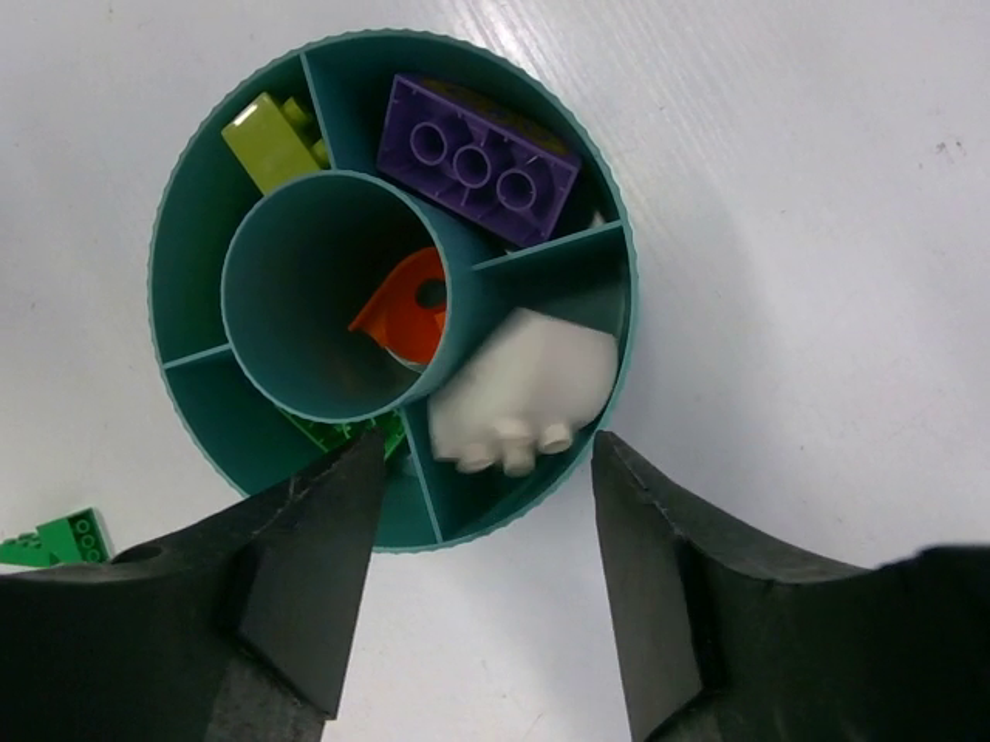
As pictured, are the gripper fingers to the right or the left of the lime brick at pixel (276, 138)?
right
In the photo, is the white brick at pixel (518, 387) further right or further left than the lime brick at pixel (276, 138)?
right
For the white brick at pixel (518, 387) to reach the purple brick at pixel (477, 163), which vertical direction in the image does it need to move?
up
